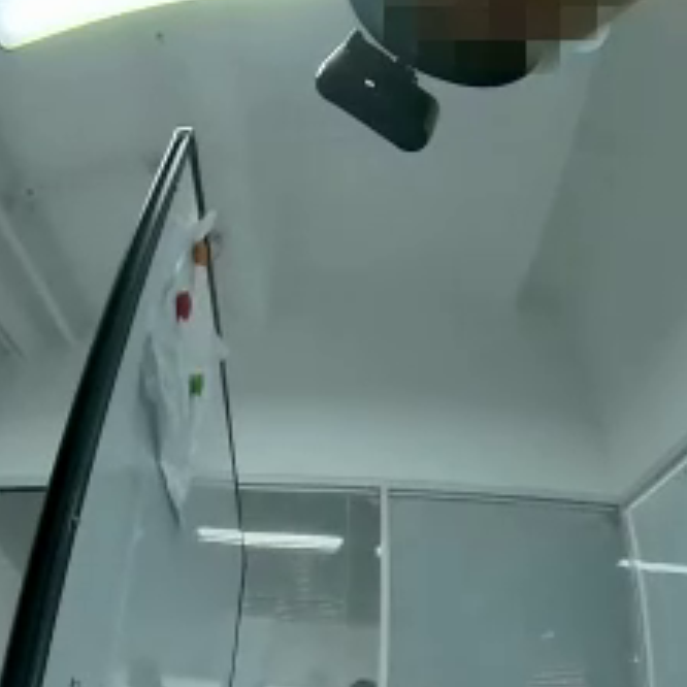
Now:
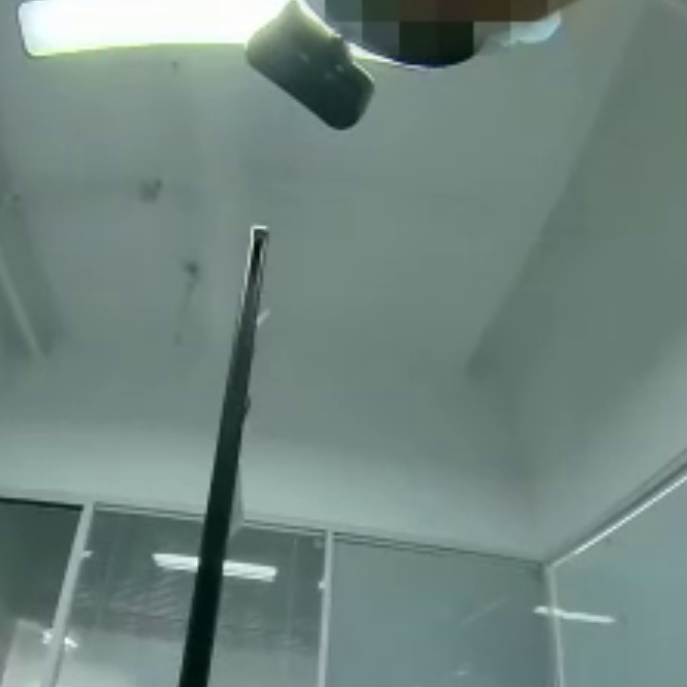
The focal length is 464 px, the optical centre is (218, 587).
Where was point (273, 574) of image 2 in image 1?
[337, 542]
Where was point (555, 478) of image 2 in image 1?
[624, 413]
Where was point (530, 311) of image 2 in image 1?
[576, 236]
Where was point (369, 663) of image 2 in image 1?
[435, 626]
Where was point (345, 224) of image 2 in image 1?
[363, 167]
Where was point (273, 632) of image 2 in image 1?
[329, 603]
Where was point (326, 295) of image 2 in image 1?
[356, 245]
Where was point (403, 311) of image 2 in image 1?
[440, 251]
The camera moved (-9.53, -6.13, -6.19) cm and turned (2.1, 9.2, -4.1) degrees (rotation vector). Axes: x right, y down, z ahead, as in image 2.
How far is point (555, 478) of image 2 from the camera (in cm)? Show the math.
Same point in image 1: (624, 413)
Lens distortion: too large to triangulate
Depth by eye ≈ 226.8 cm
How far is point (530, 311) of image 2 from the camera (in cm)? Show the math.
Same point in image 1: (576, 236)
Lens distortion: too large to triangulate
Depth by eye ≈ 212.6 cm
